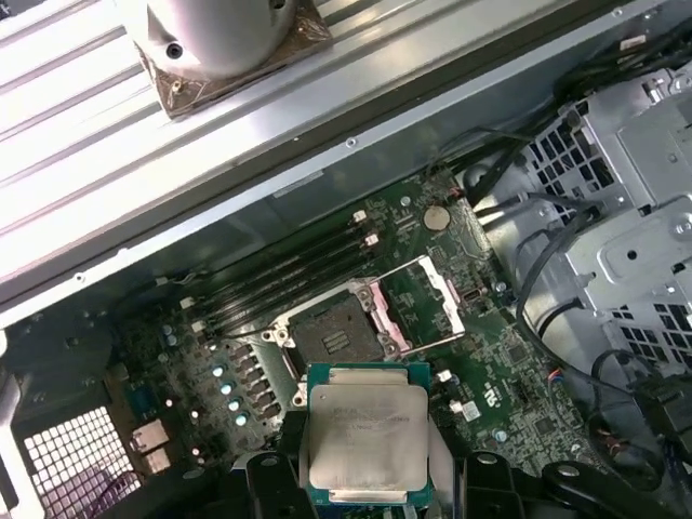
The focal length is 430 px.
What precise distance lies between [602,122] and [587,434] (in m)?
0.224

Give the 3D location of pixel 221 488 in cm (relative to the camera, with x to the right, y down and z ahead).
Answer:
(-3.0, 5.5, 10.5)

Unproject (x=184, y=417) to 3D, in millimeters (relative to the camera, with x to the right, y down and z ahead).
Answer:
(-124, 120, 333)

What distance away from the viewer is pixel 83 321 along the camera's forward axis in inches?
10.71

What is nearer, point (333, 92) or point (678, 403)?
point (678, 403)

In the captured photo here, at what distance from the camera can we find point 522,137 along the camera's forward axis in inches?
13.05

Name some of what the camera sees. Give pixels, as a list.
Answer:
- cpu cover (444, 297)

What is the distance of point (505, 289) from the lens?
1.102 feet

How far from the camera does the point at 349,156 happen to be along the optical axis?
19.9cm

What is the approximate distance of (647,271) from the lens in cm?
25.5

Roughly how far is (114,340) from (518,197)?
1.142 feet

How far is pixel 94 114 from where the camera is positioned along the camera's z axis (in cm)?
38.1

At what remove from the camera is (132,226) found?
19.3cm

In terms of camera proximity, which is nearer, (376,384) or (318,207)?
(376,384)

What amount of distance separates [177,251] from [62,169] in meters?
0.207

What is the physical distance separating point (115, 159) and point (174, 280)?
0.146 m

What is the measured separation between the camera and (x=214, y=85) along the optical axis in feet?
1.208

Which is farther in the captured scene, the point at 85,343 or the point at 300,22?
the point at 300,22
